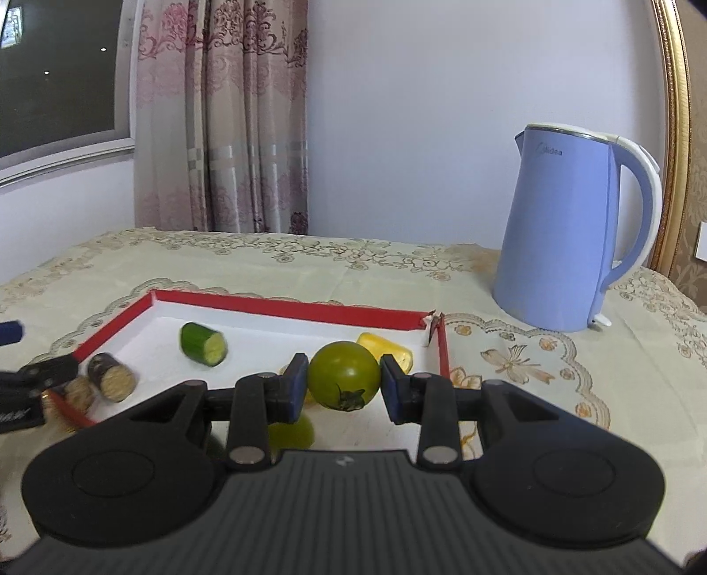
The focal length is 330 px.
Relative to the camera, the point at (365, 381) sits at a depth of 4.9 in.
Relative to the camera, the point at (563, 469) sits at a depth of 1.7 in.
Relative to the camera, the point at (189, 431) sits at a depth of 2.5 in.
